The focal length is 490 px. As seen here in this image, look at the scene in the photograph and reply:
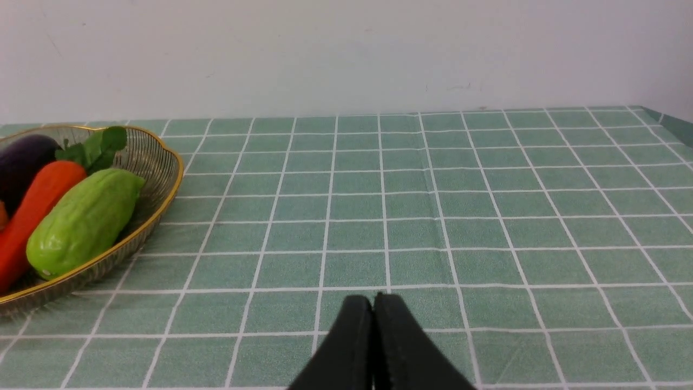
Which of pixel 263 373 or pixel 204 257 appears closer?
pixel 263 373

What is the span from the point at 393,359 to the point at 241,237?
323mm

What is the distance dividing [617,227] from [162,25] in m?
0.467

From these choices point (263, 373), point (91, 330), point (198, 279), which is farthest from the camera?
point (198, 279)

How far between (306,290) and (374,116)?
0.278 meters

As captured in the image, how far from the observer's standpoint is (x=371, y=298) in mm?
334

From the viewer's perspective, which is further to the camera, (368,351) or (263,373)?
(263,373)

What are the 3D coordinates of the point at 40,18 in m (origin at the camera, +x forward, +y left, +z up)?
(0.501, 0.322, 0.189)

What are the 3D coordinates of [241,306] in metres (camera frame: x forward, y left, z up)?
(0.332, 0.078, -0.070)

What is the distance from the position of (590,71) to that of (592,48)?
0.086ft

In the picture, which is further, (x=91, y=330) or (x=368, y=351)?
(x=91, y=330)

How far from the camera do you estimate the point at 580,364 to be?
11.41 inches

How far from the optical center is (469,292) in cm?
33.8

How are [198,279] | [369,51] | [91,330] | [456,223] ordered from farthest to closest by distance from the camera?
[369,51], [456,223], [198,279], [91,330]

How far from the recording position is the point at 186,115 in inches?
22.46

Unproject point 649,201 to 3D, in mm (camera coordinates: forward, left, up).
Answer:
(416, -246, 2)

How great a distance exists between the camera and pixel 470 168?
46.5cm

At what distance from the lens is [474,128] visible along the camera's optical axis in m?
0.531

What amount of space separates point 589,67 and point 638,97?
2.94 inches

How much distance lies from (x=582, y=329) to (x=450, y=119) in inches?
11.71

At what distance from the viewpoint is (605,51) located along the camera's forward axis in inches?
20.71

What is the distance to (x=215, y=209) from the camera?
424 mm

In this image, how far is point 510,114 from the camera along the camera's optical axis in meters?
0.556
